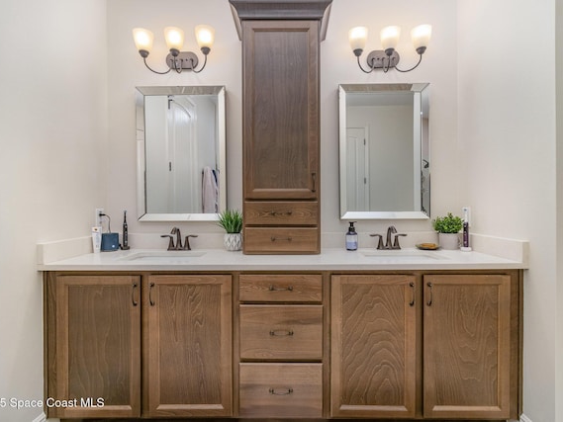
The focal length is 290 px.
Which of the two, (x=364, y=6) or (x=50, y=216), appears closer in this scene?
(x=50, y=216)

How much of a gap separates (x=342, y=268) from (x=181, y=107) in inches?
60.1

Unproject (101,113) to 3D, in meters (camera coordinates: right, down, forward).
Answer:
(-1.20, -0.66, 1.98)

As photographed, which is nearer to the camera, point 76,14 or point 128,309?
point 128,309

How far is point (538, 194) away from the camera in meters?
1.31

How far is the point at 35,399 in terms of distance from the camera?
142 centimetres

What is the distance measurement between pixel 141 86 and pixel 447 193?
2.23 meters

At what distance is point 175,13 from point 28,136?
1281mm

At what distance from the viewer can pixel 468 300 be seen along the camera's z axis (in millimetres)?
1398

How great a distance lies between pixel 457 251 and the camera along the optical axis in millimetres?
1824

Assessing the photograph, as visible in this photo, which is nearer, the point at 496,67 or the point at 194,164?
the point at 496,67

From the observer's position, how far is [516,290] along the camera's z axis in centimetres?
140

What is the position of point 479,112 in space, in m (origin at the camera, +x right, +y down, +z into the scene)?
(1.19, -0.60, 1.75)

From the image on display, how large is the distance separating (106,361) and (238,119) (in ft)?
5.25

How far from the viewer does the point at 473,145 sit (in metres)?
1.82

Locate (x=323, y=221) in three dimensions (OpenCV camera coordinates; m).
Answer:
(0.29, 0.08, 2.03)

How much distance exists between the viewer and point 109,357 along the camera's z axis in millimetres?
1447

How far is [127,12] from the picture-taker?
2044 mm

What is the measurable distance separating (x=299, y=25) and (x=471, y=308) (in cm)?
176

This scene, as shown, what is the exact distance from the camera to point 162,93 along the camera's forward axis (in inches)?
79.7

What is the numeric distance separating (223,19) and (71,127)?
3.99 feet
